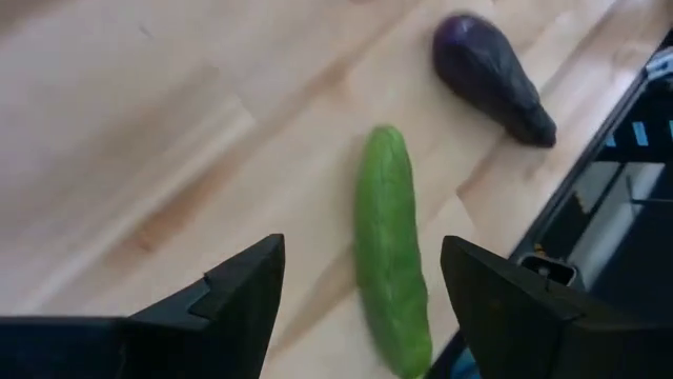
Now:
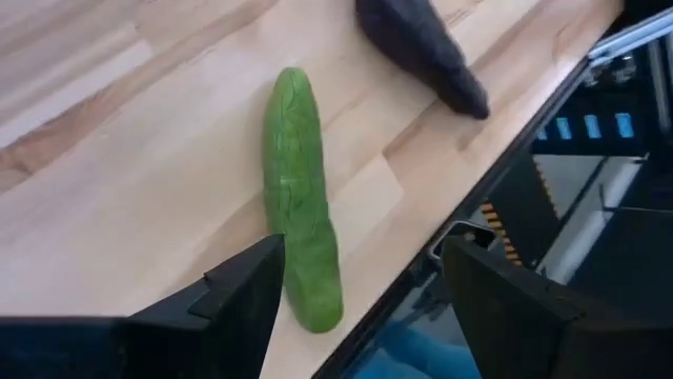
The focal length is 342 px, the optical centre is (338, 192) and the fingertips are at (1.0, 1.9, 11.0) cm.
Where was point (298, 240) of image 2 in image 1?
[395, 296]
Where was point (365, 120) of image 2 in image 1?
[442, 162]
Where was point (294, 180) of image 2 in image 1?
[394, 241]
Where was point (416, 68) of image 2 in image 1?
[488, 107]
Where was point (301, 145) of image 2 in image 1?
[399, 206]
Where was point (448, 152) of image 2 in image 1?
[514, 184]
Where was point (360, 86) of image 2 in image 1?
[436, 130]
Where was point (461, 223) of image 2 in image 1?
[533, 256]
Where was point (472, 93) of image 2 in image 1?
[544, 127]
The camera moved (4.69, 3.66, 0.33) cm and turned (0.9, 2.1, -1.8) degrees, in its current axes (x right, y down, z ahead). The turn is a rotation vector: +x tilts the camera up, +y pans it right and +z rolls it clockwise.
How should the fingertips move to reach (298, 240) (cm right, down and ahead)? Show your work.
Match in image 1: (395, 296)
Lens distortion: small
Corrected for the turn = (395, 296) rotated by (-0.9, -2.1, 1.8) degrees = (379, 303)
Shift in x = 379 − 298 = 81 px
Pixels from centre = 379 − 338 = 41 px
Depth = (focal length × move right − pixels from centre × move ahead) / shift = (342 × 4.69 − 41 × 0.33) / 81 = (1603.98 − 13.53) / 81 = 1590.45 / 81 = 19.6 cm
Right of the camera = (x − centre x) × depth / focal length = (298 − 338) × 19.6 / 342 = -2.3 cm
Down from the camera = (y − centre y) × depth / focal length = (240 − 192) × 19.6 / 342 = 2.8 cm
From the fingertips = (right, down, depth) − fingertips = (-2.3, 2.8, 19.6) − (1.0, 1.9, 11.0) = (-3.3, 0.9, 8.6) cm
Between the fingers? no
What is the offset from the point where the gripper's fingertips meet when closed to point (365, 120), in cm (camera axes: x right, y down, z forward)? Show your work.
Match in image 1: (442, 162)
Lens distortion: small
Corrected for the turn = (442, 162) rotated by (-0.9, -2.1, 1.8) degrees = (429, 171)
Shift in x = 429 − 365 = 64 px
Pixels from centre = 429 − 338 = 91 px
Depth = (focal length × move right − pixels from centre × move ahead) / shift = (342 × 4.69 − 91 × 0.33) / 64 = (1603.98 − 30.03) / 64 = 1573.95 / 64 = 24.6 cm
Right of the camera = (x − centre x) × depth / focal length = (365 − 338) × 24.6 / 342 = 1.9 cm
Down from the camera = (y − centre y) × depth / focal length = (120 − 192) × 24.6 / 342 = -5.2 cm
From the fingertips = (right, down, depth) − fingertips = (1.9, -5.2, 24.6) − (1.0, 1.9, 11.0) = (0.9, -7.1, 13.6) cm
Between the fingers? no
